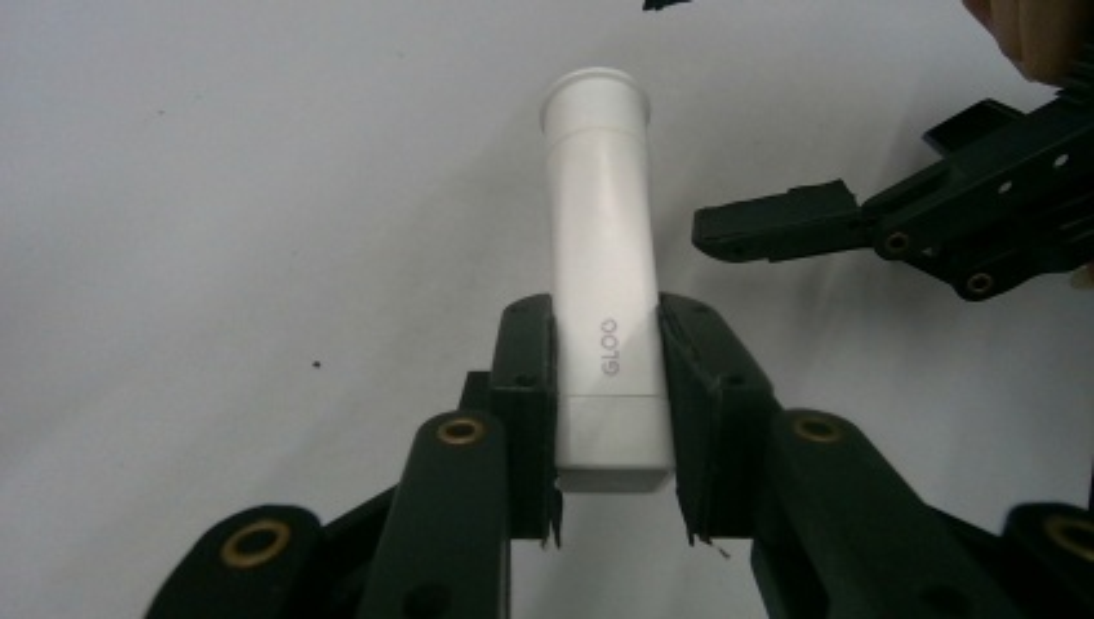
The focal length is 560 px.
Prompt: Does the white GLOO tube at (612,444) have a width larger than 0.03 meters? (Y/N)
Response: N

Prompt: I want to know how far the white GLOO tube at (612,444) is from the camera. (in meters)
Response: The depth is 0.08 meters.

